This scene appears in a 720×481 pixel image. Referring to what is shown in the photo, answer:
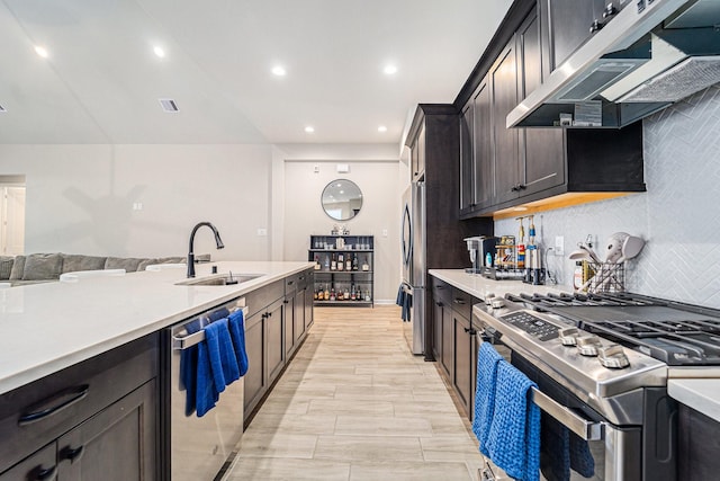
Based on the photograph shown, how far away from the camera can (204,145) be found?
6.11 metres

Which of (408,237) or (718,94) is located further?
(408,237)

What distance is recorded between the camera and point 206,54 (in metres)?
2.95

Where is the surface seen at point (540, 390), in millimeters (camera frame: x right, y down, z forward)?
(492, 407, 910)

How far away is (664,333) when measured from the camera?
31.6 inches

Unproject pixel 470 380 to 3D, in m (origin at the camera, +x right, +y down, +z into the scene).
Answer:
(0.61, 0.77, 1.85)

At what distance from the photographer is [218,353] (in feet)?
4.38

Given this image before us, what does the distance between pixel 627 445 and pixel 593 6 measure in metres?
1.29

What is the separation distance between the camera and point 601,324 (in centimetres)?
93

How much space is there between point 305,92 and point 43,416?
12.2ft

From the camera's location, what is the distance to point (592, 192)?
1.48 meters

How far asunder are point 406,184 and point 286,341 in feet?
11.7

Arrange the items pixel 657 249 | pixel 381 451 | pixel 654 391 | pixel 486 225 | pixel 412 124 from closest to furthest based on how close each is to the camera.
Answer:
pixel 654 391
pixel 657 249
pixel 381 451
pixel 486 225
pixel 412 124

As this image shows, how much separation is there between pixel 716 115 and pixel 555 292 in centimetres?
88

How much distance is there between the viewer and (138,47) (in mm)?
4141

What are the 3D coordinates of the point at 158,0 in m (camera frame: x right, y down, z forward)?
(-1.40, -1.67, 2.32)

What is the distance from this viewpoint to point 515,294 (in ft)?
5.33

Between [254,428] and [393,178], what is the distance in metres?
4.78

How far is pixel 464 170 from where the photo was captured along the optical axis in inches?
122

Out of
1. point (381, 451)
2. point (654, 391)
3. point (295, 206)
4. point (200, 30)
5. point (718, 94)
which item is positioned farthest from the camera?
point (295, 206)

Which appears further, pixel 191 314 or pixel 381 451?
pixel 381 451

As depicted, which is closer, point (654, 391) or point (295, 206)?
point (654, 391)

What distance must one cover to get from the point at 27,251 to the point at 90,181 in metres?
1.70
